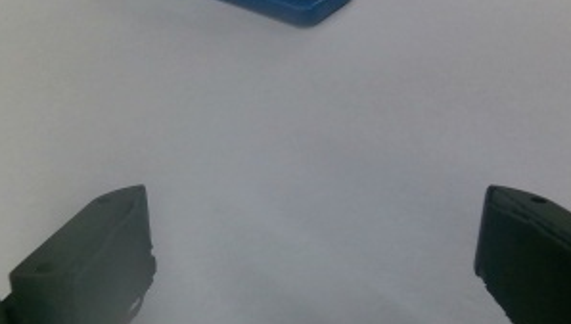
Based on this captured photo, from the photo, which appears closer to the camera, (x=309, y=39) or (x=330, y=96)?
(x=330, y=96)

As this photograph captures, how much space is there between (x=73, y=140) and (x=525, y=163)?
7.68 inches

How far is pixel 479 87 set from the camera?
20.2cm

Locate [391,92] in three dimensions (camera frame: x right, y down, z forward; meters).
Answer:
(0.051, -0.033, 0.202)

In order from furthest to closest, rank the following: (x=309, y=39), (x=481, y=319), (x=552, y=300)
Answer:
1. (x=309, y=39)
2. (x=481, y=319)
3. (x=552, y=300)

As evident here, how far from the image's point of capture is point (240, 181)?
6.65 inches

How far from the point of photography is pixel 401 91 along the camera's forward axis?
20.2cm

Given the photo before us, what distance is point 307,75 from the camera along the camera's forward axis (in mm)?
214

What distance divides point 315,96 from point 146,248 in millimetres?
130

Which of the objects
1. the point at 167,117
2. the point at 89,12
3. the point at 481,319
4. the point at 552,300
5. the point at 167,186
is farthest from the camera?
the point at 89,12

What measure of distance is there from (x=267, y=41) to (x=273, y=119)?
0.214ft

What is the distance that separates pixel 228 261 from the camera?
145 mm

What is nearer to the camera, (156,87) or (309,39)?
(156,87)

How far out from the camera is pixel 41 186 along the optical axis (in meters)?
0.171

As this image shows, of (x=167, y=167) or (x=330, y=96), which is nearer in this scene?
(x=167, y=167)

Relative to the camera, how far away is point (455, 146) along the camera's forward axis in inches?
6.96

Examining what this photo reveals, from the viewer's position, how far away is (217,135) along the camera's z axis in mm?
188

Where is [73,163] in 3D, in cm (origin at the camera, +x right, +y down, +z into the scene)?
(-9.2, 0.1, 17.9)

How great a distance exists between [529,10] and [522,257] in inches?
8.55

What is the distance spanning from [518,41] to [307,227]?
163 mm

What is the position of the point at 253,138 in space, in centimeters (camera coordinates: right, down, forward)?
(-1.4, -1.0, 18.5)

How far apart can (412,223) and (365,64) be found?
98 mm

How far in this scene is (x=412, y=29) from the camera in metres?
0.238
